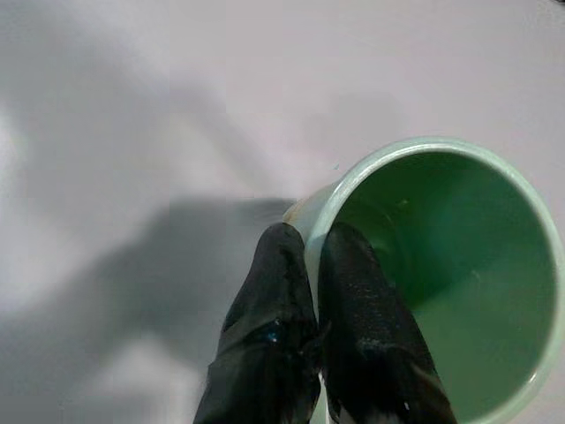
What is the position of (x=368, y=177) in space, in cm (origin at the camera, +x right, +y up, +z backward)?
(3.5, 1.3, -14.7)

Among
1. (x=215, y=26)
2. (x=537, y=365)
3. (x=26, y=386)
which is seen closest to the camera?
(x=537, y=365)

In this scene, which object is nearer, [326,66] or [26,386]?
[26,386]

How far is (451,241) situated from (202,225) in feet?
0.36

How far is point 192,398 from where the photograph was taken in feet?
0.51

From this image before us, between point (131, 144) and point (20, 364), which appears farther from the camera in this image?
point (131, 144)

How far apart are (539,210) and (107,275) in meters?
0.16

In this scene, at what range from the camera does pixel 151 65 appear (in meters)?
0.18

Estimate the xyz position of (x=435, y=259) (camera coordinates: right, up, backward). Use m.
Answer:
(0.066, -0.021, -0.154)

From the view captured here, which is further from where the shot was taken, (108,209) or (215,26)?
(215,26)

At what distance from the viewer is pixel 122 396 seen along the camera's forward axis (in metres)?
0.15

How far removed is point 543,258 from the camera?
0.343ft

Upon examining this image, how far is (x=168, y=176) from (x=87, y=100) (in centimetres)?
5.2

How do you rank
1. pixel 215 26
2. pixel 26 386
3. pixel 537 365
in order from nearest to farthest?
1. pixel 537 365
2. pixel 26 386
3. pixel 215 26

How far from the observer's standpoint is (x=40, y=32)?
0.17 metres

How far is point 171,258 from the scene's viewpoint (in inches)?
6.47

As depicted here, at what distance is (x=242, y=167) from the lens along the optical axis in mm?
190

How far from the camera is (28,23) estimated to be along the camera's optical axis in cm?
16.8

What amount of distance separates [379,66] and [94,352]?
0.23 metres

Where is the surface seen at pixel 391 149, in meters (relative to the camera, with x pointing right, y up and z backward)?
(0.028, 0.016, -0.093)

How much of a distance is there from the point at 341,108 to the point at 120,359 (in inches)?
7.02

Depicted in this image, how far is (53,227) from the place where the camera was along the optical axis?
0.15m

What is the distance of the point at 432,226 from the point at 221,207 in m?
0.10
